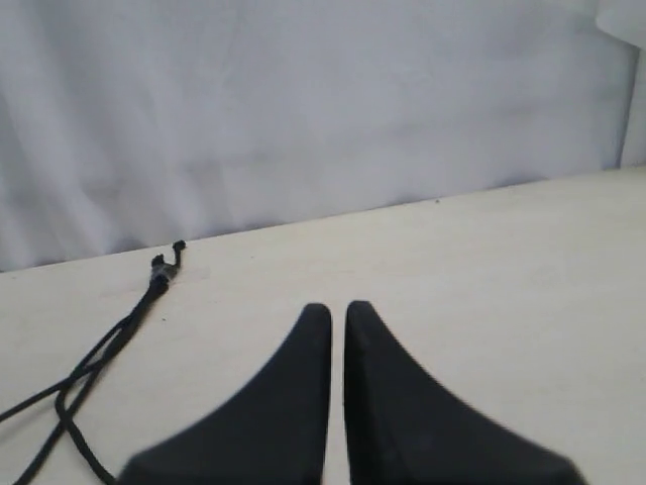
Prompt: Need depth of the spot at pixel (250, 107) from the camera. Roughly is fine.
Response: 693 mm

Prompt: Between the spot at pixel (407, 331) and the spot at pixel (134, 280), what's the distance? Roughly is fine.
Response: 396 mm

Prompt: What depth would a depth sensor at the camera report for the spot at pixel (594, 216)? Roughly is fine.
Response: 620 mm

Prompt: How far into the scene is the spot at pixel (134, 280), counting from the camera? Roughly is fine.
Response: 683 mm

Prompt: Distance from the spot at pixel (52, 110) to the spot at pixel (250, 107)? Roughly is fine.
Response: 272 mm

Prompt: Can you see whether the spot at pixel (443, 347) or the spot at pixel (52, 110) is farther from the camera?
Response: The spot at pixel (52, 110)

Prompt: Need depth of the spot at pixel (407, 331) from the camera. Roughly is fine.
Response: 476 mm

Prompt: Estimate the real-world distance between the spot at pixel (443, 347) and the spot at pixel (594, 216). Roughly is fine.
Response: 308 mm

